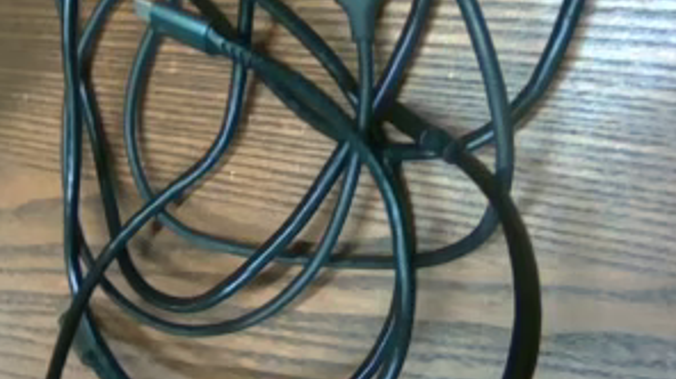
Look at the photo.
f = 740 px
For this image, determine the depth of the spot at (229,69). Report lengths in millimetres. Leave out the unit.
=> 237
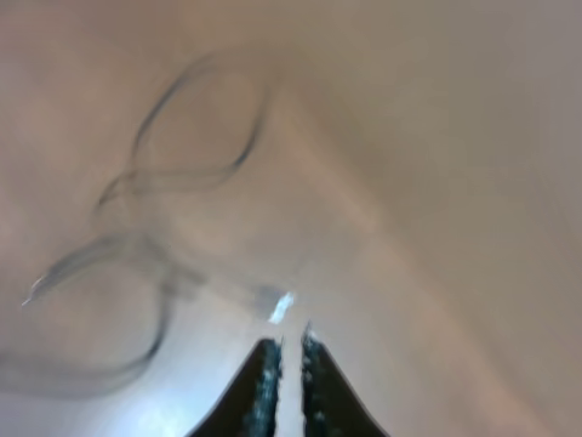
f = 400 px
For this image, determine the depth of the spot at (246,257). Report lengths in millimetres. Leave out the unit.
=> 477
